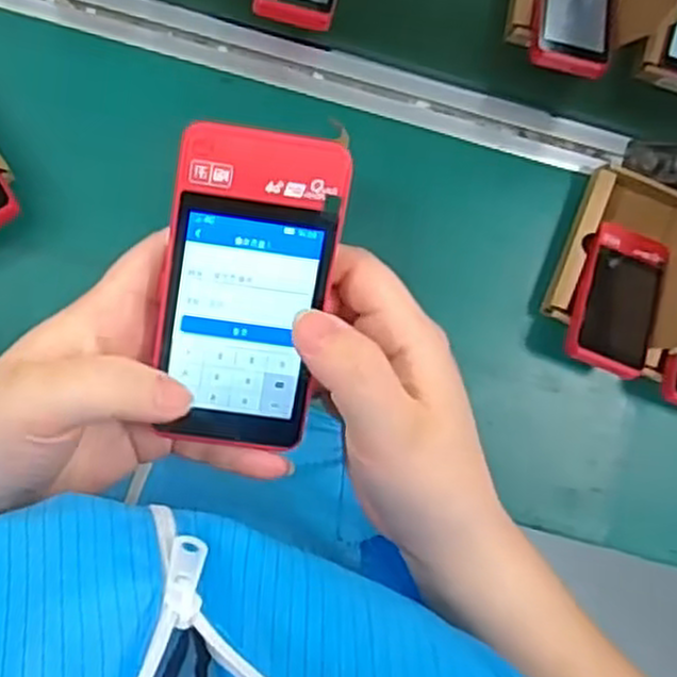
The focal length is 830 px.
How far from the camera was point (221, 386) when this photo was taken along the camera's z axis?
12.35 inches

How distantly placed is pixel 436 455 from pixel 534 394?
1.422ft

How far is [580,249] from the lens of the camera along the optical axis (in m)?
0.712

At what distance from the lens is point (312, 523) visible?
411 millimetres

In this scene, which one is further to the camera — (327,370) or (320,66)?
(320,66)

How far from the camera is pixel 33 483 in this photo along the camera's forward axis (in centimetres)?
30.4

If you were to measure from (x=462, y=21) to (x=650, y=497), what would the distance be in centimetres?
44.3

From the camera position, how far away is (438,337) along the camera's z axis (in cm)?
31.6

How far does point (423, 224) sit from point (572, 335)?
165mm

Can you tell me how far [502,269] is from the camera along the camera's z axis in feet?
2.396

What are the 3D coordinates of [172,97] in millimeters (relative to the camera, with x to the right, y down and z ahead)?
(-146, -213, 714)

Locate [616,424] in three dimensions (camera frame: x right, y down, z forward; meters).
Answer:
(0.231, 0.071, 0.723)

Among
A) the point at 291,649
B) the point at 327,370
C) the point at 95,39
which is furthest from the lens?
the point at 95,39

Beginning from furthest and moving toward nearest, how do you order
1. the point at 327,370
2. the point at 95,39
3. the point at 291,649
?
1. the point at 95,39
2. the point at 327,370
3. the point at 291,649

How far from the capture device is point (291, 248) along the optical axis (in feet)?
0.999

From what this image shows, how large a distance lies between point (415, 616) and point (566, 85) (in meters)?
0.597

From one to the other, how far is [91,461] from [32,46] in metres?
0.494

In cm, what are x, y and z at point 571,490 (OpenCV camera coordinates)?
(19.1, 12.5, 71.4)

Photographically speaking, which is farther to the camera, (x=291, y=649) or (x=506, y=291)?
(x=506, y=291)

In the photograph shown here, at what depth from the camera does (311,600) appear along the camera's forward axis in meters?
0.275

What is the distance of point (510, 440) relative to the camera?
28.40 inches

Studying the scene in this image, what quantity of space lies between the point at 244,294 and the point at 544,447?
47.0 centimetres

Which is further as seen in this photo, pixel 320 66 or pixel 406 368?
pixel 320 66
